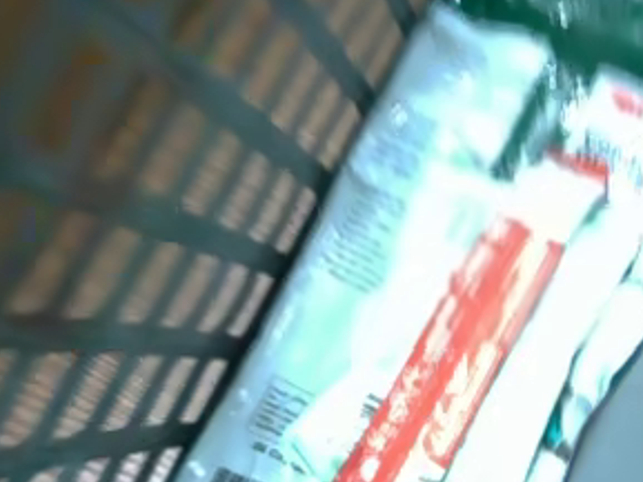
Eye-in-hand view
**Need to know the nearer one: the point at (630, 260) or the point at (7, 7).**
point at (7, 7)

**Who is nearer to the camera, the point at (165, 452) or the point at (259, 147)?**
point at (259, 147)

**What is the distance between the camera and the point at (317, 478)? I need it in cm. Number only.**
25.9

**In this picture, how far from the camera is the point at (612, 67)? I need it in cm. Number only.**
26.0

